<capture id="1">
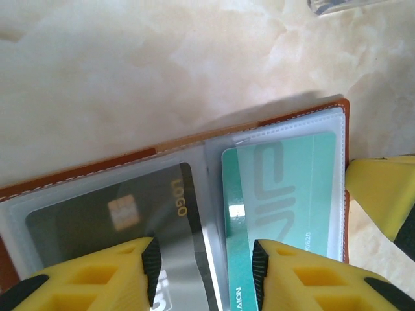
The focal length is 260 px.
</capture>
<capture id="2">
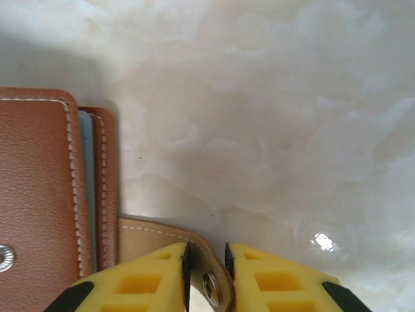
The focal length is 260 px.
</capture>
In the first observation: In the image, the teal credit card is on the right.
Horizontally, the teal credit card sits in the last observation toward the left.
